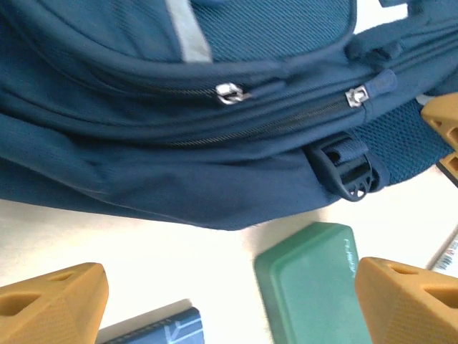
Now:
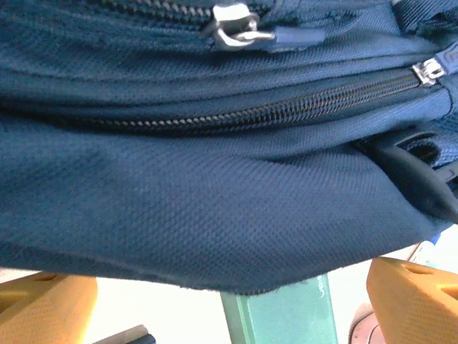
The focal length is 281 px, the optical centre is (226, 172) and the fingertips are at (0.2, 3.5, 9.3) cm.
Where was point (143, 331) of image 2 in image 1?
[188, 304]
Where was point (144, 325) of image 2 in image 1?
[189, 299]
